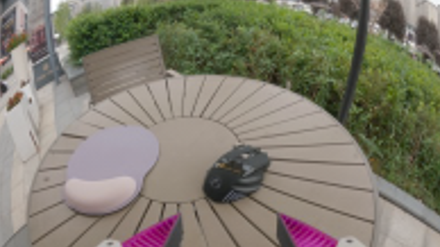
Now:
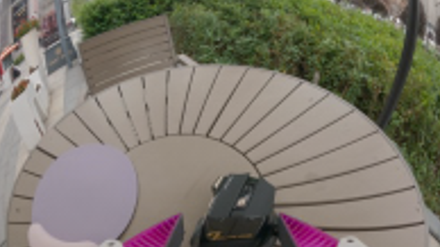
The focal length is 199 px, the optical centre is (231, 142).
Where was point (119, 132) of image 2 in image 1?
[137, 118]
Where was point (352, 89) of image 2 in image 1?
[321, 93]
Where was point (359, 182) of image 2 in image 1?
[303, 137]
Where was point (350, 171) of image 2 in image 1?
[296, 131]
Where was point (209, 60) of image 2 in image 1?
[191, 75]
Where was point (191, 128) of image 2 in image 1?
[190, 112]
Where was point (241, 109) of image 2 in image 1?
[222, 101]
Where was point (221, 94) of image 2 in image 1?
[207, 93]
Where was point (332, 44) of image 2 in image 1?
[301, 55]
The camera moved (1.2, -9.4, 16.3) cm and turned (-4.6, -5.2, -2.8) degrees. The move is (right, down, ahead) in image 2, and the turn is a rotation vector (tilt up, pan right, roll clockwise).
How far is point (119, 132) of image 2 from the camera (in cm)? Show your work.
Match in image 1: (137, 118)
Lens distortion: too large to triangulate
Depth ≈ 32.5 cm
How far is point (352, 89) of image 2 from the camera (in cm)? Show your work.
Match in image 1: (321, 93)
Lens distortion: too large to triangulate
Depth ≈ 121.6 cm
